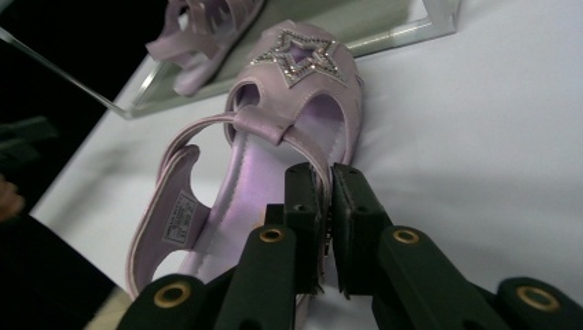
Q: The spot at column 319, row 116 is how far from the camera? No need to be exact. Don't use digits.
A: one hundred sixty-two millimetres
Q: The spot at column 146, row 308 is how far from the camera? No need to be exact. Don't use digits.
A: fifty millimetres
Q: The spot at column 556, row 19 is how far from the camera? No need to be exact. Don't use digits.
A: one hundred thirty-one millimetres
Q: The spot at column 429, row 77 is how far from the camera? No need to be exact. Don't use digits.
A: one hundred fifty-eight millimetres
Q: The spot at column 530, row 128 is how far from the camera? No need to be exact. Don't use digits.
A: one hundred fifteen millimetres
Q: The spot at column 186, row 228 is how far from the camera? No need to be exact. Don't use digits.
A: one hundred forty-nine millimetres
